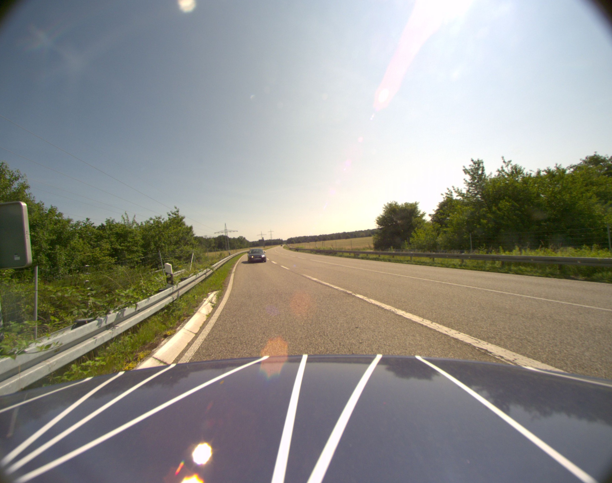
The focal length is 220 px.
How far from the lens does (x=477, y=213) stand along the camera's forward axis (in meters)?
18.6

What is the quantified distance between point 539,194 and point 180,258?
31.0 m

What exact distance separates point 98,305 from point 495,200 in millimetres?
25547

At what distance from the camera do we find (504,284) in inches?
327

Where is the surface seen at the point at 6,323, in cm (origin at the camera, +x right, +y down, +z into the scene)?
(-720, 198, 521)

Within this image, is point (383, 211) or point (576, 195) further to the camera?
point (383, 211)

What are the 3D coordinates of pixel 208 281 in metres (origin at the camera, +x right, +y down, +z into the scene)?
(-4.57, 1.88, 10.17)

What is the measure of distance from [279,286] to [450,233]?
1822 cm

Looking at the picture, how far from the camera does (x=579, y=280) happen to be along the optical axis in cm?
838

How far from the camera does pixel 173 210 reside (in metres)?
18.7

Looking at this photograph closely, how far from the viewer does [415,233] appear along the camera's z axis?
1138 inches

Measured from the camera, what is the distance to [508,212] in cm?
1559

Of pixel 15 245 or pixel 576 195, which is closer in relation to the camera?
pixel 15 245

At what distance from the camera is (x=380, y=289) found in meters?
8.04

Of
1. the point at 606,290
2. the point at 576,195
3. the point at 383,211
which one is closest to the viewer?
the point at 606,290

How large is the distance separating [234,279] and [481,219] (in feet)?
61.6

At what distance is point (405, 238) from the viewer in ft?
94.8

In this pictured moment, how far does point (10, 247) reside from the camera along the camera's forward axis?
245 cm

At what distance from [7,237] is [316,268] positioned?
47.1 feet

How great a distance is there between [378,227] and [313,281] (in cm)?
2564

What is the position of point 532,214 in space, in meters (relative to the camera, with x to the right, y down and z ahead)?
(15.14, -1.80, 14.81)

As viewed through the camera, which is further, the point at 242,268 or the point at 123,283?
the point at 242,268

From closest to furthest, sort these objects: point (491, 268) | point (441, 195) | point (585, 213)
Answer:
1. point (491, 268)
2. point (585, 213)
3. point (441, 195)
